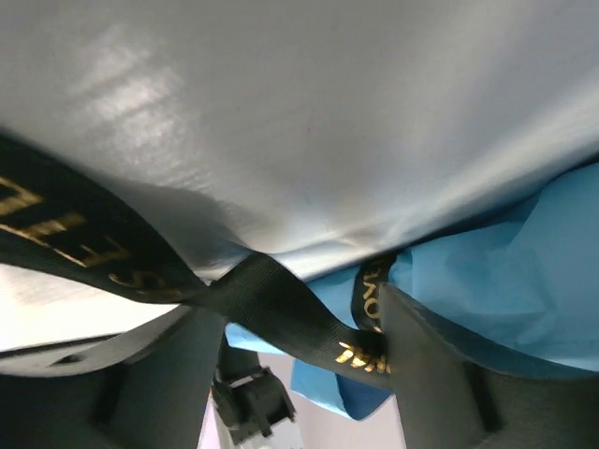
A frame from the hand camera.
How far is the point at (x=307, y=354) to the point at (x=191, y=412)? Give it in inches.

About 1.9 inches, straight-line.

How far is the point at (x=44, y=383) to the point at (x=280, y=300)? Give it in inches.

About 3.2 inches, straight-line.

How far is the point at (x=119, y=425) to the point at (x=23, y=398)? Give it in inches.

About 0.9 inches, straight-line.

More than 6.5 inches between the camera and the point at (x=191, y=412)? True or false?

False

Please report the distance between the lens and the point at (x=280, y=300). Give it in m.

Its depth is about 0.123 meters.

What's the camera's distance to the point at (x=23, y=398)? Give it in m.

0.045 meters or so.

